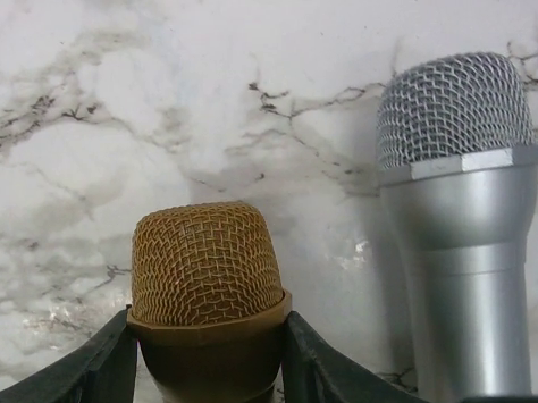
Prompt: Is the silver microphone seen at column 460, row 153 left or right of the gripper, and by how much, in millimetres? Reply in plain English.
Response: Measured left/right from the fingertips, the silver microphone seen at column 460, row 153 sits 70 millimetres right.

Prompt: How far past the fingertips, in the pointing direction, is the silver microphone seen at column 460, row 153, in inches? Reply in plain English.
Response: In the gripper's forward direction, the gap from the tips to the silver microphone seen at column 460, row 153 measures 0.8 inches.

